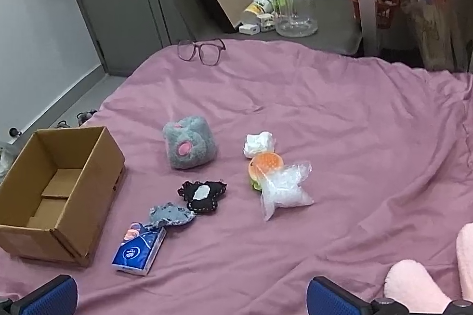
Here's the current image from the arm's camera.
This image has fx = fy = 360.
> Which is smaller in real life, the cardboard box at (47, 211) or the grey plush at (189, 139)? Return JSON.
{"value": "grey plush"}
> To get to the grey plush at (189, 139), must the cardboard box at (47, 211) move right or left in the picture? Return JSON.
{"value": "right"}
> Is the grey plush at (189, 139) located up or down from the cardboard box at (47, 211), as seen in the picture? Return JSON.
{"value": "up"}
